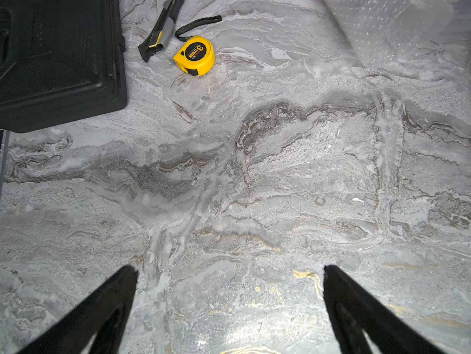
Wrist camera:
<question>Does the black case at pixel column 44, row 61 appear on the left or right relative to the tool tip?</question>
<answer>Left, that's it.</answer>
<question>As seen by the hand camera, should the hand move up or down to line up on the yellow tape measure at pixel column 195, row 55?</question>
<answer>Up, as the camera sees it.</answer>
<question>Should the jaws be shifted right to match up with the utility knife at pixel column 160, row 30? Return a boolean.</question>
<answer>False</answer>
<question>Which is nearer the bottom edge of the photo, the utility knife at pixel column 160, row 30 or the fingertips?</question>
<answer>The fingertips are closer to the bottom edge than the utility knife at pixel column 160, row 30.</answer>
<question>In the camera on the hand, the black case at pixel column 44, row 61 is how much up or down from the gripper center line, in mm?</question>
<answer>Should be 88mm up.</answer>
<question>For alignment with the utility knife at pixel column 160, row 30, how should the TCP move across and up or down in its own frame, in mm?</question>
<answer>Move 122mm left and 133mm up.</answer>
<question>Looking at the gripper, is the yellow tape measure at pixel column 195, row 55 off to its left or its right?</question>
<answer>I'd say left.</answer>
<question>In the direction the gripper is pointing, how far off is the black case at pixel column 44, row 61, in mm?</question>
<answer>259mm more.</answer>
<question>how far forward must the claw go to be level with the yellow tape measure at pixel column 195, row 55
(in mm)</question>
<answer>300mm forward.</answer>
